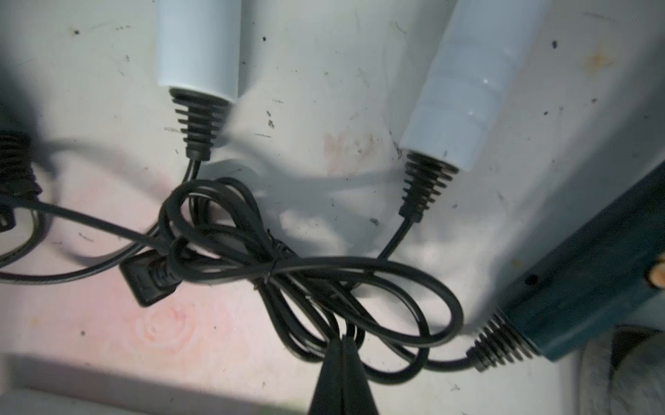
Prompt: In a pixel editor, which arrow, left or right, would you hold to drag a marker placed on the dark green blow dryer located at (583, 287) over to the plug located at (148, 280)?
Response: Left.

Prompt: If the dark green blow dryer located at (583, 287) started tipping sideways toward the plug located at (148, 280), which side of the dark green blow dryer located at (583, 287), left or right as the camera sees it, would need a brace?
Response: Left.

